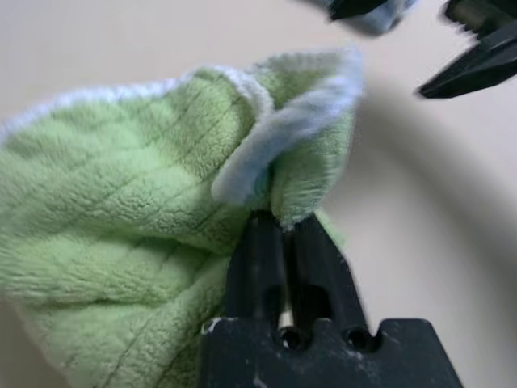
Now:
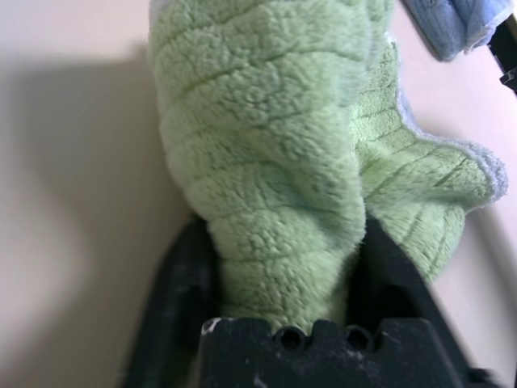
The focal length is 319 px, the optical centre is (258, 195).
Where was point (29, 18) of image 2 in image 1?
out of view
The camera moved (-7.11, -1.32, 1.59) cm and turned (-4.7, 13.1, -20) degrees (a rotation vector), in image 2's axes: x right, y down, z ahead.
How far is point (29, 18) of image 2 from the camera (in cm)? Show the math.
In image 1: out of view, so can't triangulate
Depth ≈ 10.3 cm
